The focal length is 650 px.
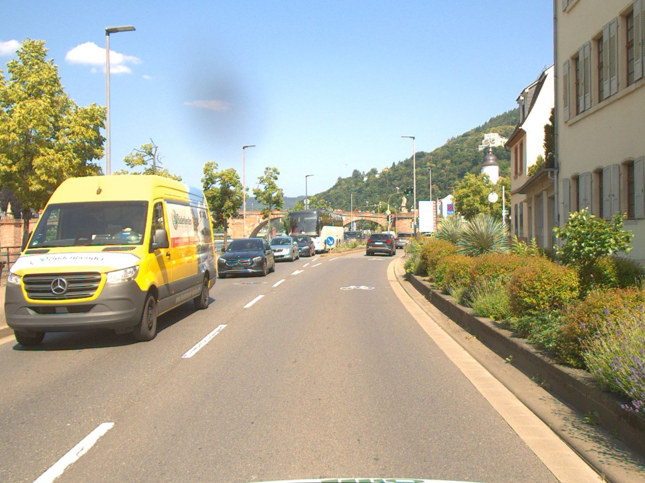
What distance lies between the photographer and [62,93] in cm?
2371

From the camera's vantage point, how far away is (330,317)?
12279 millimetres

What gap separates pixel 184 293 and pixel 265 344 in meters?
3.24

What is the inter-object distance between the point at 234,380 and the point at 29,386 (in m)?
2.23

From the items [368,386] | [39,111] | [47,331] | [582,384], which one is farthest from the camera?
[39,111]

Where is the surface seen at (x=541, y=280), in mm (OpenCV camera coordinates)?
(2668, 457, 7867)

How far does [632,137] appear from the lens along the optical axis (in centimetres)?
1660

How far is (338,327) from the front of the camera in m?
11.0

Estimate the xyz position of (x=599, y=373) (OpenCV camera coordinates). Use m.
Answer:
(2.10, 0.95, 4.88)

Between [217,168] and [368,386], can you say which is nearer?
[368,386]

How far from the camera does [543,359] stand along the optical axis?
6.44 meters

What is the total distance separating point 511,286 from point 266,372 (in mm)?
3239

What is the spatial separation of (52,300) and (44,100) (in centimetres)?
1395

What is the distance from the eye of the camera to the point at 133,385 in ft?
22.9

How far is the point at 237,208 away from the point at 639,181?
33.6 m

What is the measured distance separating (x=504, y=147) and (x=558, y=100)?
2122cm

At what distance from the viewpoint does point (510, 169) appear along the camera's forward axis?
43378 millimetres

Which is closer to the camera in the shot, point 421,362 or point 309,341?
point 421,362

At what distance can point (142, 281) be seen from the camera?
31.6 feet

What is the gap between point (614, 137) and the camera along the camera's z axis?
58.5ft

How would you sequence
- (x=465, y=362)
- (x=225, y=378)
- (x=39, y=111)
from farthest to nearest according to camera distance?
(x=39, y=111), (x=465, y=362), (x=225, y=378)

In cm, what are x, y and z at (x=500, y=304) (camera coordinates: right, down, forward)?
(259, 87, 944)

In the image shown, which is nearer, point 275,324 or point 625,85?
point 275,324
